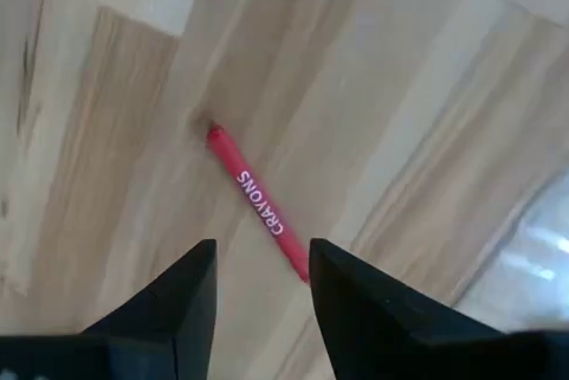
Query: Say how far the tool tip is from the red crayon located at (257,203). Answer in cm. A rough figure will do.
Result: About 6 centimeters.
